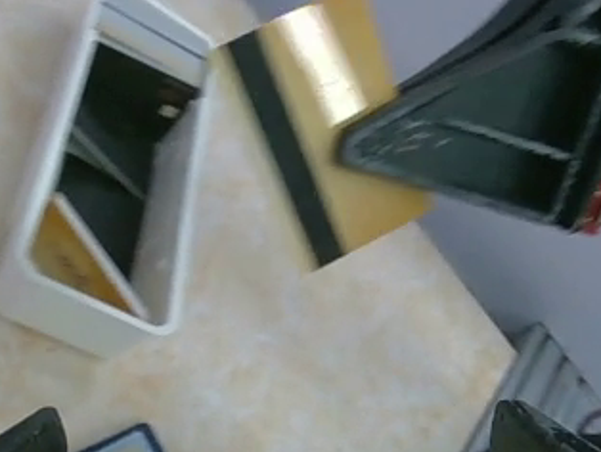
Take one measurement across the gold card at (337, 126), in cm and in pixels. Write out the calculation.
Physical size ≈ 8.3 cm
Endpoints: (286, 14), (386, 233)
Size in pixels = √((386 − 286)² + (233 − 14)²) = 241 px
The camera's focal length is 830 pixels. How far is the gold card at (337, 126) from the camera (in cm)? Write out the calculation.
Distance from the camera = focal length × physical size ÷ size in pixels = 830 × 8.3 ÷ 241 = 28.6 cm
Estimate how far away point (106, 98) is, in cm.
57.3
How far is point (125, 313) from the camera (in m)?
0.464
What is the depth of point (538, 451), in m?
0.121
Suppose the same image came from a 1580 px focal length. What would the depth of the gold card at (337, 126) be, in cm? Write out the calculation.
Distance from the camera = focal length × physical size ÷ size in pixels = 1580 × 8.3 ÷ 241 = 54.4 cm
